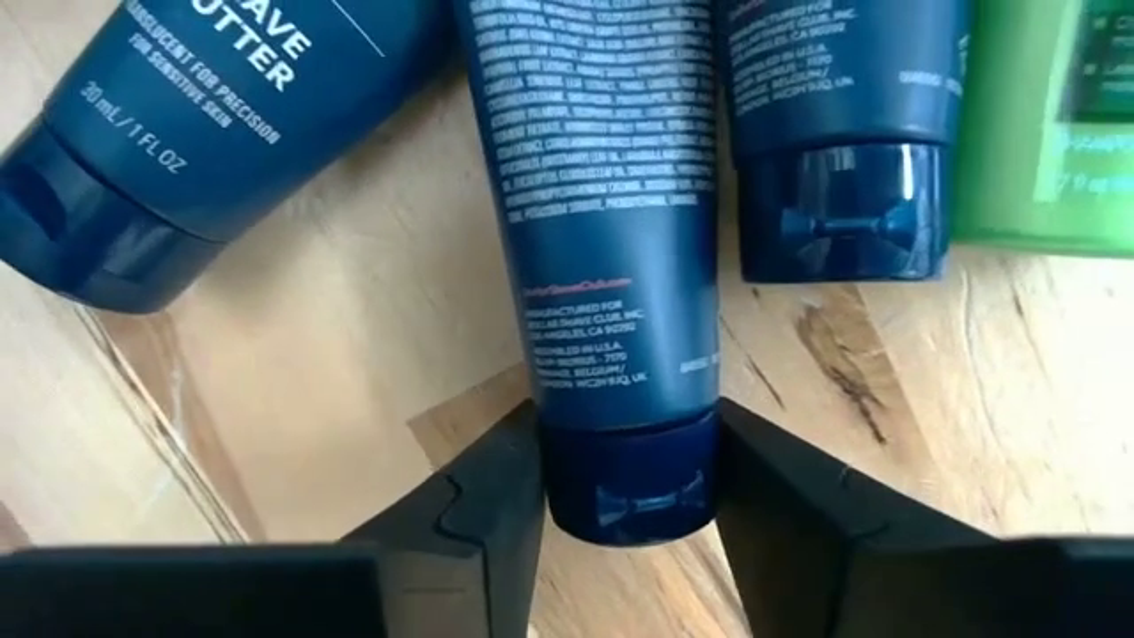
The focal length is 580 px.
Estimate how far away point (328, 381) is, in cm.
10.9
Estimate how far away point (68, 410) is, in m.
0.114
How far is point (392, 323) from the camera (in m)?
0.106
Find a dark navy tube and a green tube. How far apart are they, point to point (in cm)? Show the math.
Dark navy tube: pixel (589, 70), depth: about 7.0 cm
Green tube: pixel (1046, 147), depth: about 6.9 cm
Gap in the image plane: about 5.6 cm
Depth gap = 7.0 - 6.9 = 0.1 cm
Total distance = sqrt(gap in the image plane^2 + depth gap^2) = sqrt(5.6^2 + 0.1^2) = 5.6 cm
